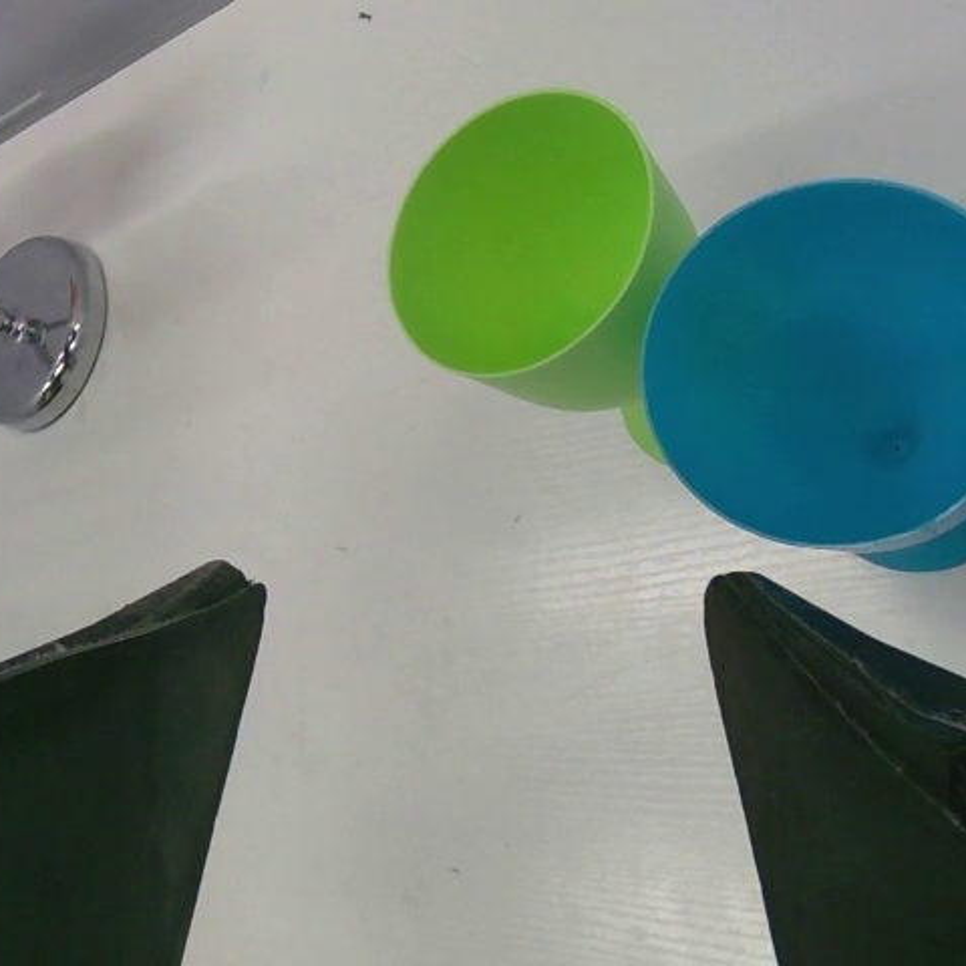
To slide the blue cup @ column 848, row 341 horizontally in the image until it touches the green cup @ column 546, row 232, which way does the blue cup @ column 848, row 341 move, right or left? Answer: Left
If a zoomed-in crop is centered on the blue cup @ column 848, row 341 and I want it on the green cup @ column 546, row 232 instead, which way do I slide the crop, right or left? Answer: Left
